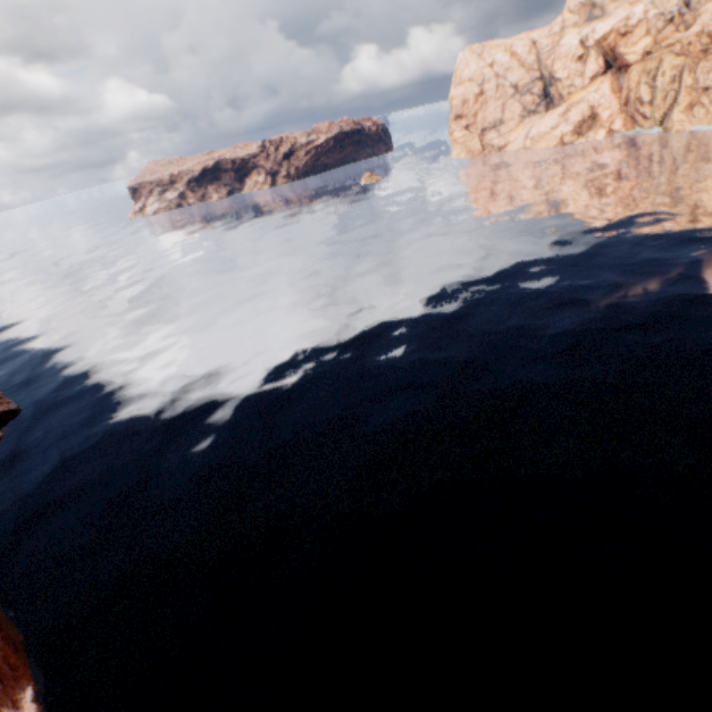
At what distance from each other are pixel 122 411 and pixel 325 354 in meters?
21.3

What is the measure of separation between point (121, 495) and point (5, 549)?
8.07 meters

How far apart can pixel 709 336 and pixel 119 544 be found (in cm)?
4714

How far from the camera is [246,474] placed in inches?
1532

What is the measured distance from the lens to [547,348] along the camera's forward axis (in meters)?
44.4

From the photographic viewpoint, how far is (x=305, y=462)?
3865cm

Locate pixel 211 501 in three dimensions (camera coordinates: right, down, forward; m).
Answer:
(-10.29, 10.34, 37.17)

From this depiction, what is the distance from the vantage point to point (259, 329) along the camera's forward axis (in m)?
63.7

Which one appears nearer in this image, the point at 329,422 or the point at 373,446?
the point at 373,446

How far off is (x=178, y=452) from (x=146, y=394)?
13.9 m

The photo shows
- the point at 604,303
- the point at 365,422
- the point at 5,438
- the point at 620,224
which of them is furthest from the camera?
the point at 620,224

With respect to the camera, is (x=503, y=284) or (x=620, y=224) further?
(x=620, y=224)

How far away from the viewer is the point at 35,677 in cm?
2830

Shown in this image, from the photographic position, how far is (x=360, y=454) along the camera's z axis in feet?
124

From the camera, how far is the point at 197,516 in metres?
36.2

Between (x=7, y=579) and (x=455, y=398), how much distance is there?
33.7m

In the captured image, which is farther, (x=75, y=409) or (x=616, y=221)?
(x=616, y=221)

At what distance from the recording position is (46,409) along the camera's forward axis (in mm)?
57272

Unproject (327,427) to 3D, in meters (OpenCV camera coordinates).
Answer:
(-2.33, 5.75, 41.84)

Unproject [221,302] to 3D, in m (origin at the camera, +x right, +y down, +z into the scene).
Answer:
(-20.20, -8.19, 76.37)

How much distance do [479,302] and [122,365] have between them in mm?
43644

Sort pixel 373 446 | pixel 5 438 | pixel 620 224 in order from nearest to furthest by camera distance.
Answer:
pixel 373 446 → pixel 5 438 → pixel 620 224

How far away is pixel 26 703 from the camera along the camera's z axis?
27159mm
